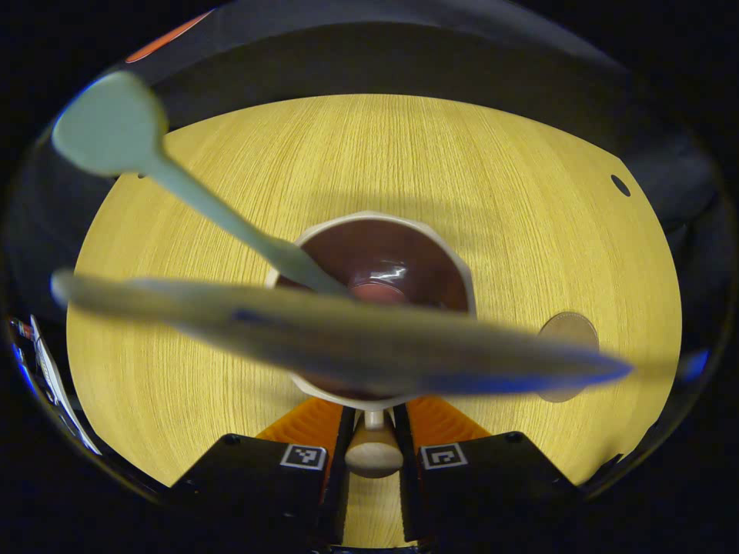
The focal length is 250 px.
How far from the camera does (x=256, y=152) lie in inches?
13.49

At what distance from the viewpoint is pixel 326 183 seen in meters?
0.313

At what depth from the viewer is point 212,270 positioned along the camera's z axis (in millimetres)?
273

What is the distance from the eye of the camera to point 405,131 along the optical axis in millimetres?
353

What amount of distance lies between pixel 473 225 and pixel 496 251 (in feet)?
0.159

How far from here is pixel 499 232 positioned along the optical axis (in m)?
0.280

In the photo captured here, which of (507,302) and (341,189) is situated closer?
(507,302)

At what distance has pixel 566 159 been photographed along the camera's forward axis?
0.337 meters

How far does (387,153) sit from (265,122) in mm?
274

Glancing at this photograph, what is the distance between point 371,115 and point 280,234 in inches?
12.43

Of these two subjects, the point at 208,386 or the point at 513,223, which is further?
the point at 513,223

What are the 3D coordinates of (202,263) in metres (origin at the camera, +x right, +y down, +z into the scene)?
(-0.225, -0.022, 0.276)

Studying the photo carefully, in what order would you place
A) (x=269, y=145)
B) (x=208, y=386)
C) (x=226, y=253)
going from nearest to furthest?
(x=208, y=386), (x=226, y=253), (x=269, y=145)

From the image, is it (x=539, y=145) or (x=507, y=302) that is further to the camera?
(x=539, y=145)

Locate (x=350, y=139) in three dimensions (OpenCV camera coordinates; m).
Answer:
(-0.033, -0.257, 0.347)

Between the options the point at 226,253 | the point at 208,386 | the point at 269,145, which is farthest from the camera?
the point at 269,145

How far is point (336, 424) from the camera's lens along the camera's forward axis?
0.091m

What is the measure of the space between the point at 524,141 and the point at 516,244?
0.300 meters

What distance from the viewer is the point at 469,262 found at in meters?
0.268

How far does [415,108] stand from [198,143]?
1.493 ft

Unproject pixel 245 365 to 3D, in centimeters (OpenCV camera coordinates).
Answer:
(-14.0, 11.1, 23.6)

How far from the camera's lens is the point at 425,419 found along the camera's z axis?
0.305 feet

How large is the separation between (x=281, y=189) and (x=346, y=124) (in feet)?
0.642
